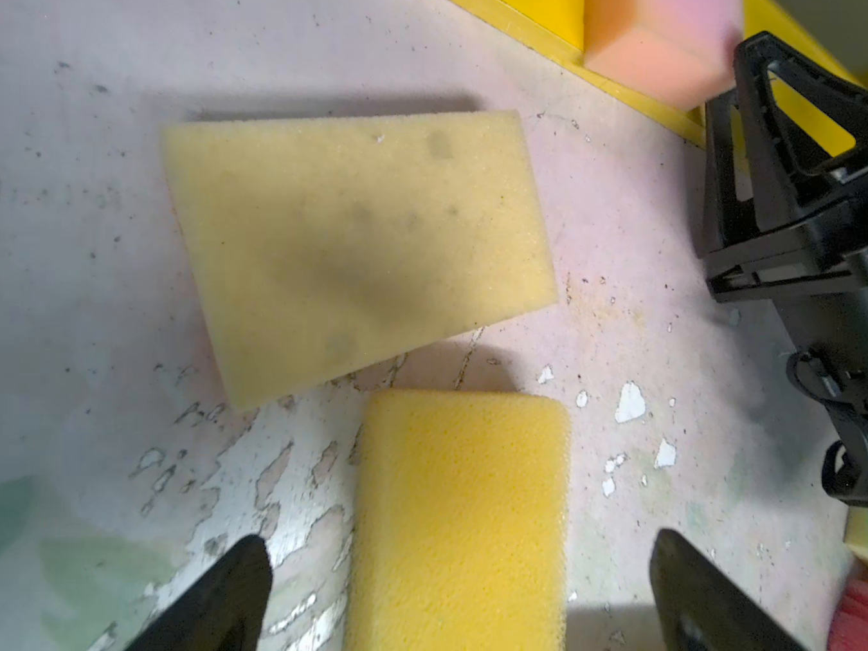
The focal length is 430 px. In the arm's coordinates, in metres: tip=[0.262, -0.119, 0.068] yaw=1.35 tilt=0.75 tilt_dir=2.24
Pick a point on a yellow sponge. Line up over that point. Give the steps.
Yellow sponge: pixel (461, 496)
Spot straight below the gripper: (391, 503)
Gap right in the image: about 0.023 m
Gap up in the image: about -0.001 m
Image right, in the arm's axes = (cos(yaw), sin(yaw)) = (cos(1.35), sin(1.35)) = (0.219, 0.976)
Image up, in the arm's axes = (-sin(yaw), cos(yaw)) = (-0.976, 0.219)
Move = gap right * image right + gap up * image up = 0.023 * (0.219, 0.976) + (-0.001) * (-0.976, 0.219) = (0.006, 0.022) m
Target = tip + move = (0.262, -0.119) + (0.006, 0.022) = (0.268, -0.097) m
Distance to move = sqrt(0.006^2 + 0.022^2) = 0.023 m
Lined up before the move (within 0.02 m)? 0.023 >= 0.02, so no
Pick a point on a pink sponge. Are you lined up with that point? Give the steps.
Pink sponge: pixel (662, 9)
Spot straight below the gripper: (391, 503)
Gap right in the image: about 0.106 m
Gap up in the image: about 0.167 m
Image right, in the arm's axes = (cos(yaw), sin(yaw)) = (cos(1.35), sin(1.35)) = (0.219, 0.976)
Image up, in the arm's axes = (-sin(yaw), cos(yaw)) = (-0.976, 0.219)
Move = gap right * image right + gap up * image up = 0.106 * (0.219, 0.976) + 0.167 * (-0.976, 0.219) = (-0.140, 0.140) m
Target = tip + move = (0.262, -0.119) + (-0.140, 0.140) = (0.122, 0.021) m
Distance to move = sqrt((-0.140)^2 + 0.140^2) = 0.198 m
Lined up (within 0.02 m)? 0.198 >= 0.02, so no
